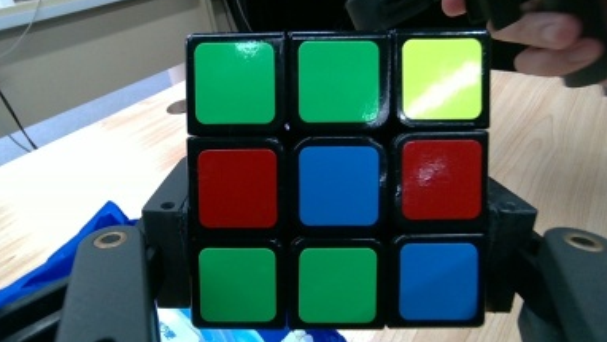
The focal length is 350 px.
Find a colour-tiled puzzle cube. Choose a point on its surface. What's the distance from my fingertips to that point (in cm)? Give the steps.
Where the fingertips would meet: at (314, 174), depth ≈ 11.2 cm
Colour-tiled puzzle cube: at (339, 118), depth ≈ 6.9 cm
Ahead = object depth - fingertip depth = 6.9 - 11.2 = -4.3 cm
Right of the fingertips ≈ 0.1 cm
Down from the fingertips ≈ -1.2 cm
Distance = √(ahead² + right² + down²) = √((-4.3)² + 0.1² + (-1.2)²) = 4.5 cm
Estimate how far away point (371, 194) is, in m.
0.069
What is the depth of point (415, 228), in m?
0.070
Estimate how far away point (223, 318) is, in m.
0.074
